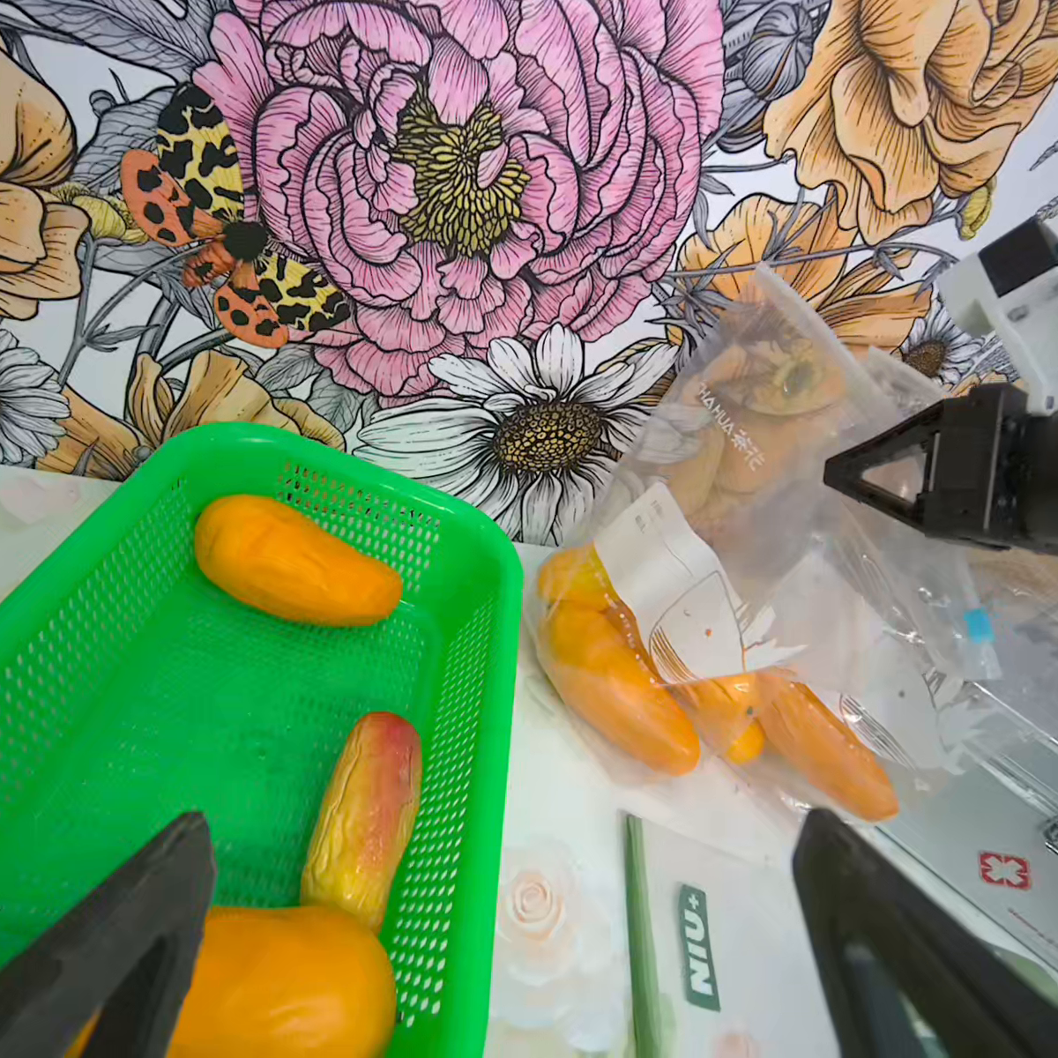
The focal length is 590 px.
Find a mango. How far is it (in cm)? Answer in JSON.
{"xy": [368, 809], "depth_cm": 33.7}
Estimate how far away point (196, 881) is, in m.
0.092
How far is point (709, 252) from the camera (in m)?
0.482
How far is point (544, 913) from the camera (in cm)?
37.6
